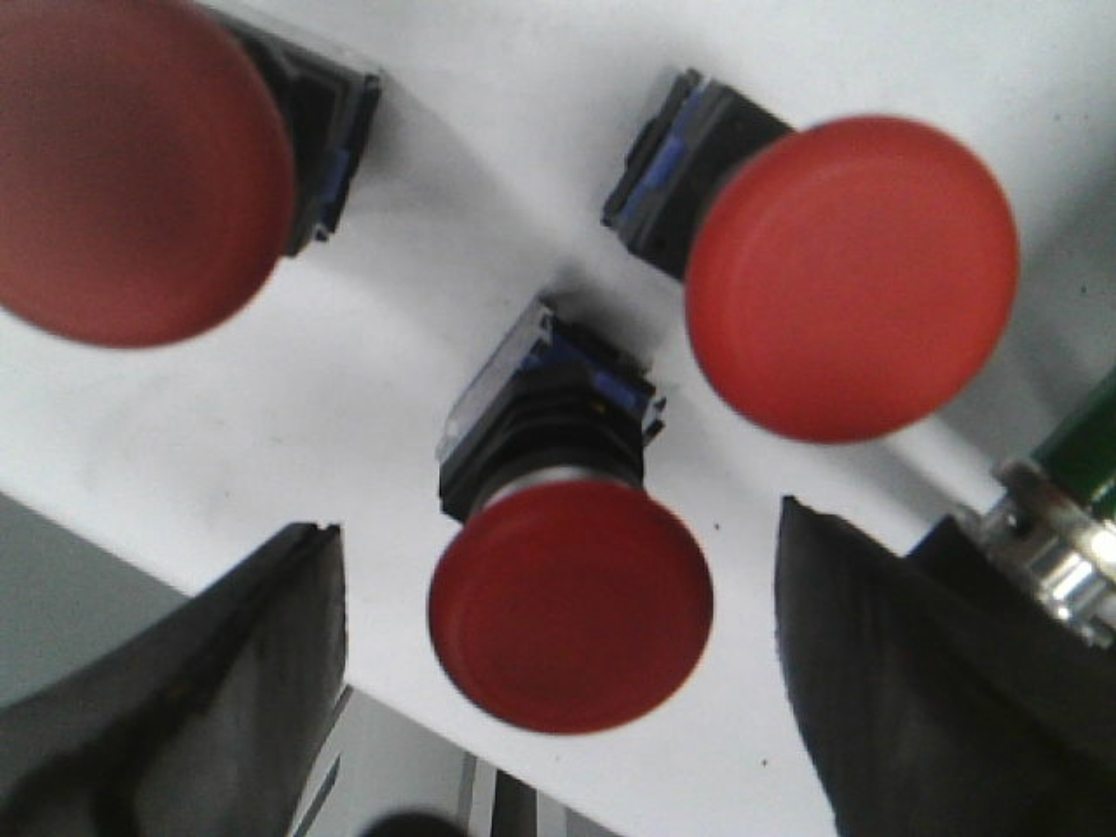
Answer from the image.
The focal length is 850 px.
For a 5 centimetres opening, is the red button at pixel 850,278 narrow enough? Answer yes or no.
yes
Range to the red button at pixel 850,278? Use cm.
9.6 centimetres
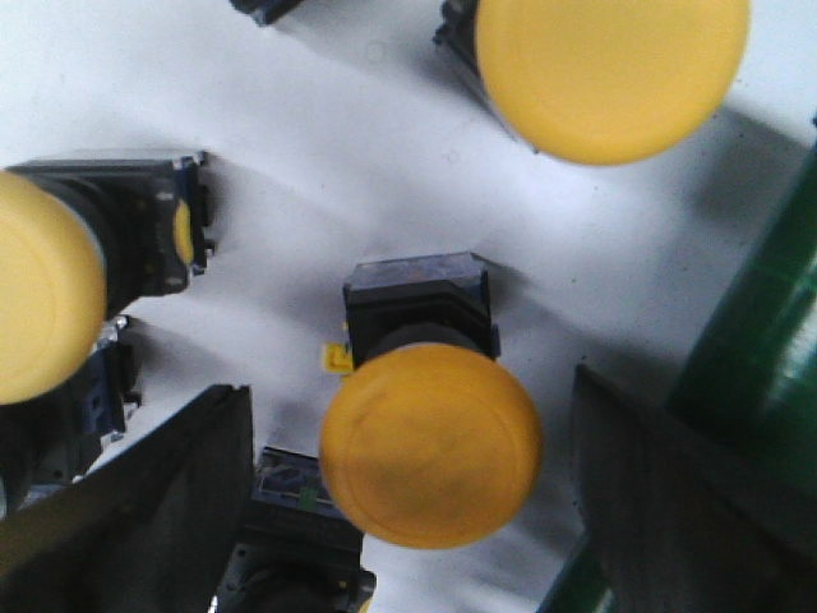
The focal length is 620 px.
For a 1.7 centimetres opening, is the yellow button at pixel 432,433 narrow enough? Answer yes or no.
no
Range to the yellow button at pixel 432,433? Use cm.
10.4 centimetres
